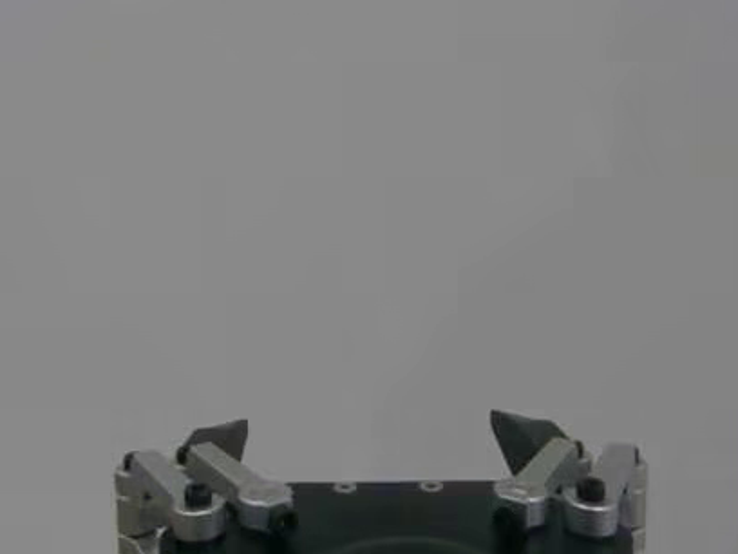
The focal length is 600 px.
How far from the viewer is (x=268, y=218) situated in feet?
1.822

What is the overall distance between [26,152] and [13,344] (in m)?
0.233

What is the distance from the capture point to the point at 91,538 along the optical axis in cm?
63.6

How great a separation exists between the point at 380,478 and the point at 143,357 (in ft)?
0.931

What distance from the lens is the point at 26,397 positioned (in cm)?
69.3

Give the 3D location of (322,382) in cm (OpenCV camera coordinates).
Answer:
(-4.1, 9.3, 52.3)

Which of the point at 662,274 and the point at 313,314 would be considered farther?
the point at 313,314

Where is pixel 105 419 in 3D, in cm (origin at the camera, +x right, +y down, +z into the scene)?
(-28.9, 15.6, 63.8)

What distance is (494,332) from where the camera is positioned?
18.57 inches

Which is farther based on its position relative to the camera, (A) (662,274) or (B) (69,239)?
(B) (69,239)

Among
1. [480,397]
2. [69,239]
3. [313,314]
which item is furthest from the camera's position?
[69,239]

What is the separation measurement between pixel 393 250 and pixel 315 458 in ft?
0.640

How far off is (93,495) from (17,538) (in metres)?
0.141

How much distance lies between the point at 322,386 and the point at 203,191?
23.0cm

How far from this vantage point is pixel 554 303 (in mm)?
457

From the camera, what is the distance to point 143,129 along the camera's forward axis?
0.627m

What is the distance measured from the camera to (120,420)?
62.8 centimetres

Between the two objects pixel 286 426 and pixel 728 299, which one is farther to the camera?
pixel 286 426

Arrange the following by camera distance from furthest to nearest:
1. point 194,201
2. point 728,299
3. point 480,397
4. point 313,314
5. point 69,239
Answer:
point 69,239 → point 194,201 → point 313,314 → point 480,397 → point 728,299

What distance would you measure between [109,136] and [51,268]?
17.3cm

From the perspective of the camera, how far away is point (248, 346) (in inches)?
21.83

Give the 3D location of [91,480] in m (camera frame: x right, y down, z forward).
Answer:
(-0.308, 0.226, 0.642)

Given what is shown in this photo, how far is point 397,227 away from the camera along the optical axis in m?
0.507
